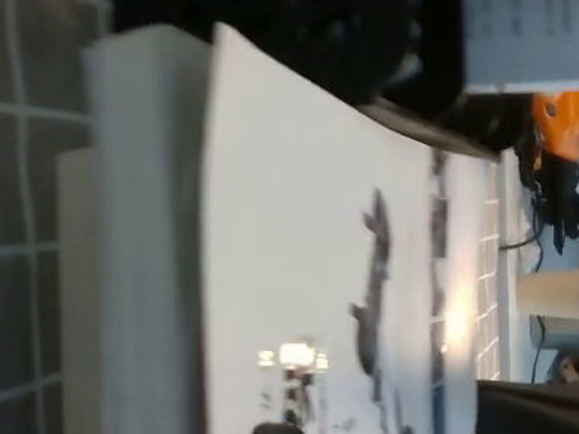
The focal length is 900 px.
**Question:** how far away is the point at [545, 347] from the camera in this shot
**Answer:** Approximately 134.5 cm.

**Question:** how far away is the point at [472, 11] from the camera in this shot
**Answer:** Approximately 40.7 cm.

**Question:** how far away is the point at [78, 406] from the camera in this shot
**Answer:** Approximately 26.6 cm.

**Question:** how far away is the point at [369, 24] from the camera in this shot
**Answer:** Approximately 28.9 cm.

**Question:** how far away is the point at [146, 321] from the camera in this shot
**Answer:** Approximately 17.3 cm.

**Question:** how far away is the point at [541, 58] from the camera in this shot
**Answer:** Approximately 40.0 cm.

